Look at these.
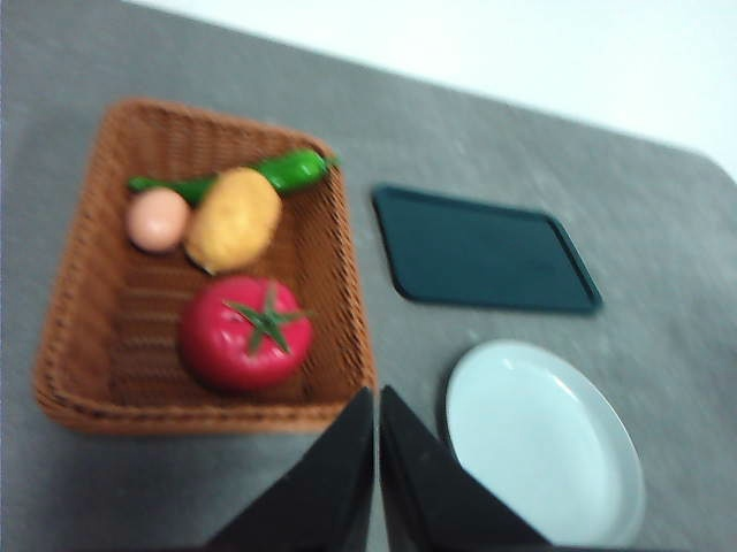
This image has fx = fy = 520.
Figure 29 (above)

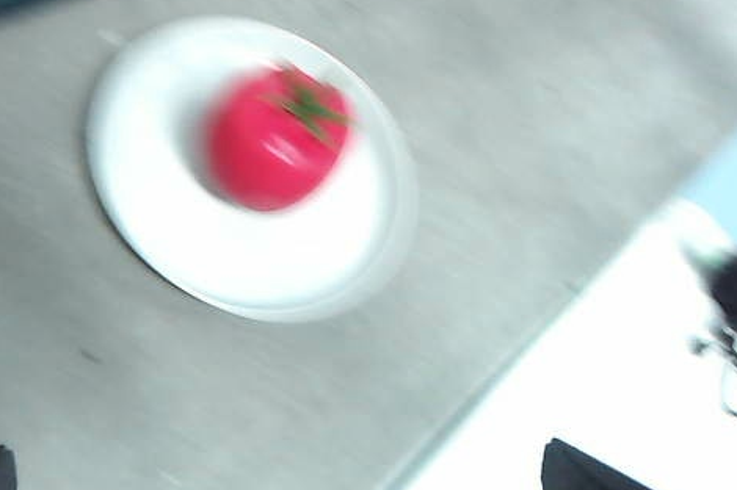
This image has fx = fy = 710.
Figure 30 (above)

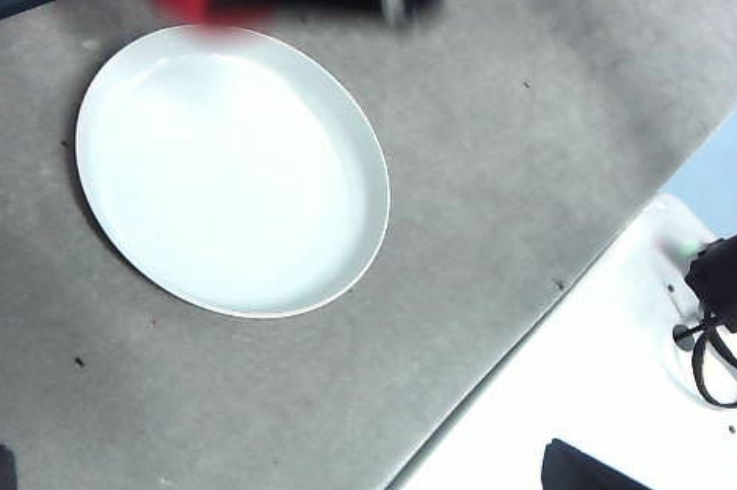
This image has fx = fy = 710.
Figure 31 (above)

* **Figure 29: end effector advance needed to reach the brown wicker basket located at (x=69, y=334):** 6.4 inches
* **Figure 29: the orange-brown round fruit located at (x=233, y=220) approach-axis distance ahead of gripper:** 10.6 inches
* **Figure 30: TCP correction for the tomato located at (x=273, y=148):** 0.2 inches to the left / 0.5 inches up
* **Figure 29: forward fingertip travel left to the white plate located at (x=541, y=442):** 10.7 inches
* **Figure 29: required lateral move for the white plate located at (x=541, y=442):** Right
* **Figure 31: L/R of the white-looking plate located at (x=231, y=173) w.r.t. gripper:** Left
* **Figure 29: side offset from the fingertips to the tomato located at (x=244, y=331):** 3.3 inches to the left
